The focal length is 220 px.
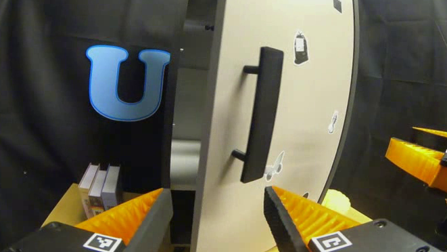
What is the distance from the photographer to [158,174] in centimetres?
86.0

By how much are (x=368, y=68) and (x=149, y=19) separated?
1275 millimetres

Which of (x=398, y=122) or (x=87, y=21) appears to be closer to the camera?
(x=87, y=21)

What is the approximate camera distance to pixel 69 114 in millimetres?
663

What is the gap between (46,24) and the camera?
51.6cm

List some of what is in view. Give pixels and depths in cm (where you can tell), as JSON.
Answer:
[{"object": "tall cabinet", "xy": [199, 45], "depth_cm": 59.2}, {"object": "pale shelf", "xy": [185, 163], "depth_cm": 50.2}, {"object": "long black handle", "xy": [262, 112]}]

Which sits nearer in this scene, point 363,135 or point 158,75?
point 158,75

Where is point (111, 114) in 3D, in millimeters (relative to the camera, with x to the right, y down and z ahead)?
(-413, -32, 723)

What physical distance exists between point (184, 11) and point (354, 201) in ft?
4.993

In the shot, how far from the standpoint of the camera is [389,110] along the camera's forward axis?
1.020 meters

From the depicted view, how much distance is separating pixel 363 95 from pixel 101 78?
140.8cm

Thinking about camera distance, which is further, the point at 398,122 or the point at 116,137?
the point at 398,122

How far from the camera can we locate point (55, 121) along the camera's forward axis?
0.649m

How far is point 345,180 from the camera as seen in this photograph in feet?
4.181

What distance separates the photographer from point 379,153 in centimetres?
107.6

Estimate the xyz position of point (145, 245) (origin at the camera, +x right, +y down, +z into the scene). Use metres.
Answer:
(-0.039, 0.074, 0.093)

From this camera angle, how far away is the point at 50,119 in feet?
2.088

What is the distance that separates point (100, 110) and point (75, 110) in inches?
3.94
